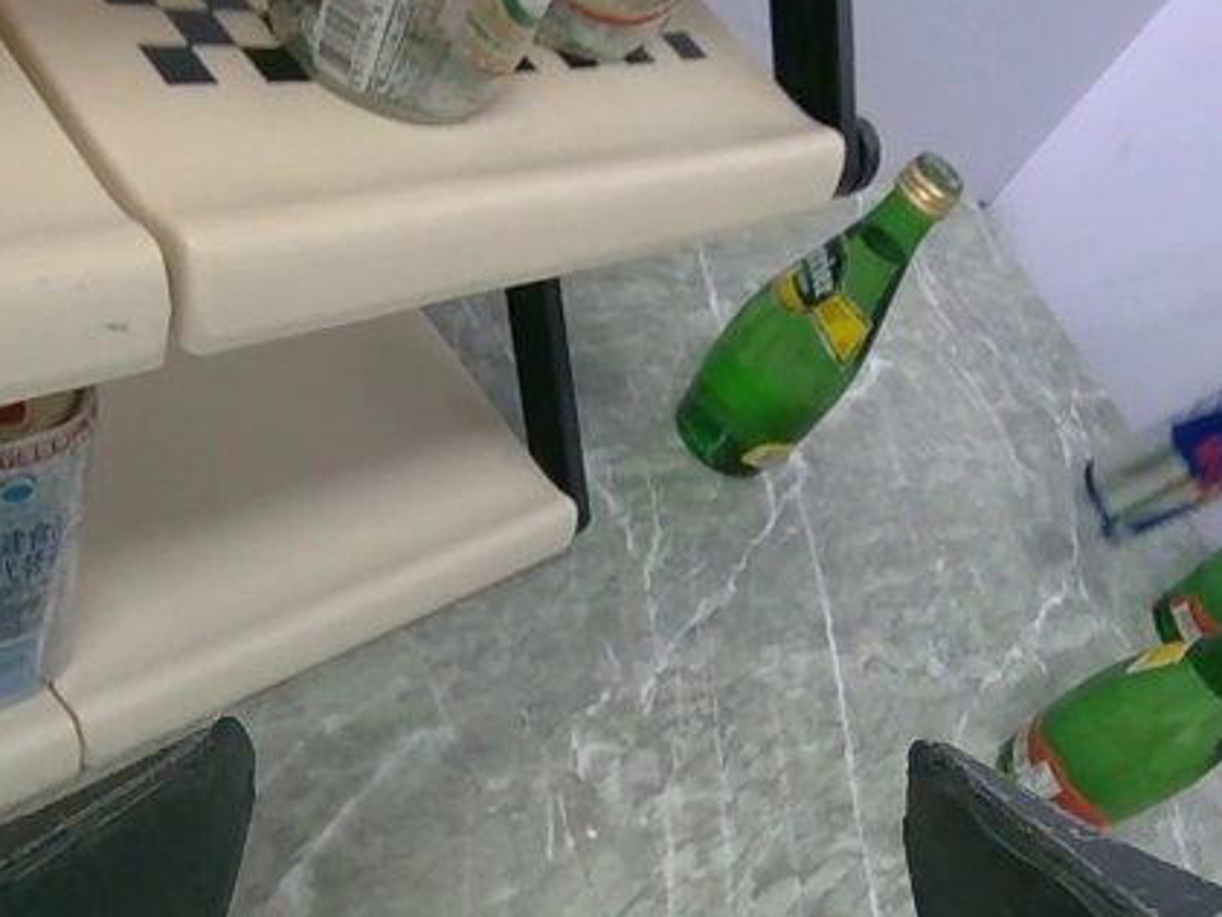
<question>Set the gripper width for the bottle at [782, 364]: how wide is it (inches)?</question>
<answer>2.2</answer>
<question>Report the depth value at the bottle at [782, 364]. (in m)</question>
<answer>0.550</answer>
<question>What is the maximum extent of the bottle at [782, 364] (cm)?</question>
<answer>18.8</answer>
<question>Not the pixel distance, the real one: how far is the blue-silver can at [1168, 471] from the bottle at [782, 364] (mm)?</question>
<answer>232</answer>
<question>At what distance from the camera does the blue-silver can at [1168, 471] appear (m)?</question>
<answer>0.613</answer>
